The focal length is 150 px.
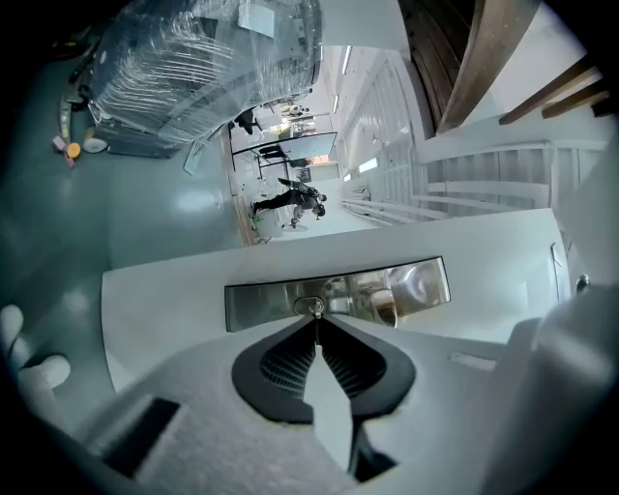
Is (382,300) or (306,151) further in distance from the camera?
(306,151)

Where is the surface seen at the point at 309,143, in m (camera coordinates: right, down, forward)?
(-0.043, -1.630, 2.054)

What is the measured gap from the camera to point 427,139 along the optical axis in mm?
1174

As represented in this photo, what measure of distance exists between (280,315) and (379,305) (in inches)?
4.76

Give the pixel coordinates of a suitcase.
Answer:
(193,77)

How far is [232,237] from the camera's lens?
5.334 ft

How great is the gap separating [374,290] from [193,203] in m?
1.41

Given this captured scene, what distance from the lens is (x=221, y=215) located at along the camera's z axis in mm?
1430

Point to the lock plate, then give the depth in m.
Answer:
(260, 302), 0.177 m

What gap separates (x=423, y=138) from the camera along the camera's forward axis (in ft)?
4.04

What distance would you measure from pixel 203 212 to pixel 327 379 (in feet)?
4.84

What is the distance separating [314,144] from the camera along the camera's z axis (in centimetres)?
210.8

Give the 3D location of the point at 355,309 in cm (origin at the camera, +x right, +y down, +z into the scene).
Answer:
(5.2, 7.7, 16.1)

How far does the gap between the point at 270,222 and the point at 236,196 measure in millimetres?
802

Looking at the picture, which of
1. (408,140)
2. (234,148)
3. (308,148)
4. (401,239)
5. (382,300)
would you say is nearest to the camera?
(382,300)

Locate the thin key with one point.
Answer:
(316, 313)

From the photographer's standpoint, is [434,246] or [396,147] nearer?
[434,246]

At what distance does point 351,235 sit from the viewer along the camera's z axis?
190 millimetres

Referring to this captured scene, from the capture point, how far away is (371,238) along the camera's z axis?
0.19 metres

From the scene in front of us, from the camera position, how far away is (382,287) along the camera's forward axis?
0.541 feet
